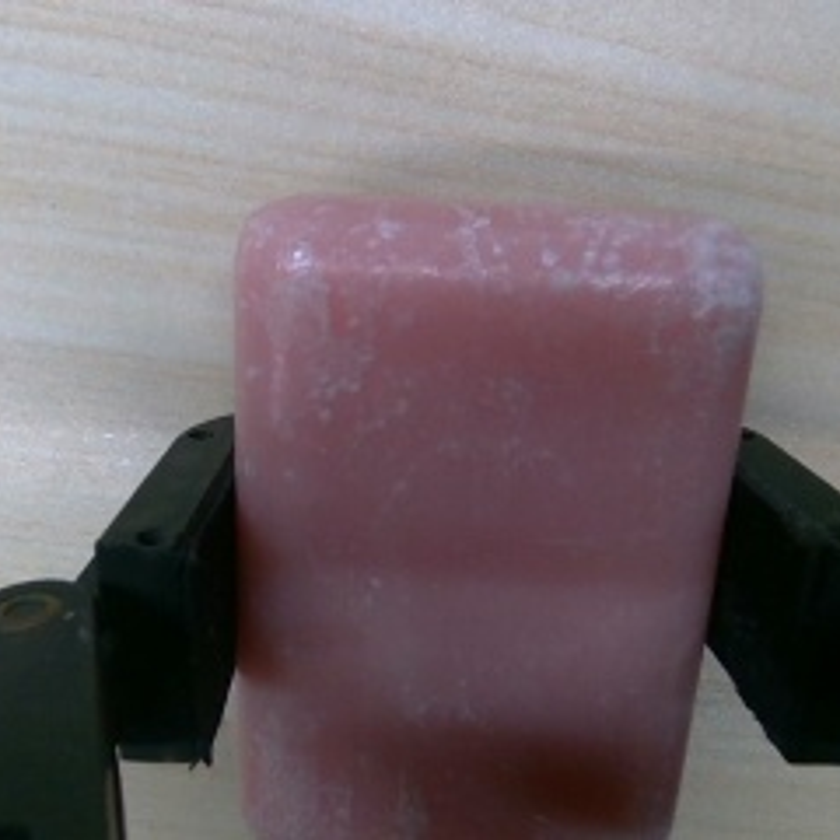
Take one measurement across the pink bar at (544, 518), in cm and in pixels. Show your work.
Actual size ≈ 4.8 cm
Edge pixels: (243, 518), (719, 518)
Size in the image = 719 - 243 = 476 px
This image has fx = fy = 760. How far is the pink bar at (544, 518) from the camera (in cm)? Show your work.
Distance = focal length * actual size / size in the image = 760 * 4.8 / 476 = 7.7 cm
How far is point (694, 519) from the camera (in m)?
0.075
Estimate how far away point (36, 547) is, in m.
0.111
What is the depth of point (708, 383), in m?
0.071
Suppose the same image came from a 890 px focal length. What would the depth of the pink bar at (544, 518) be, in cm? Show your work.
Distance = focal length * actual size / size in the image = 890 * 4.8 / 476 = 9.0 cm
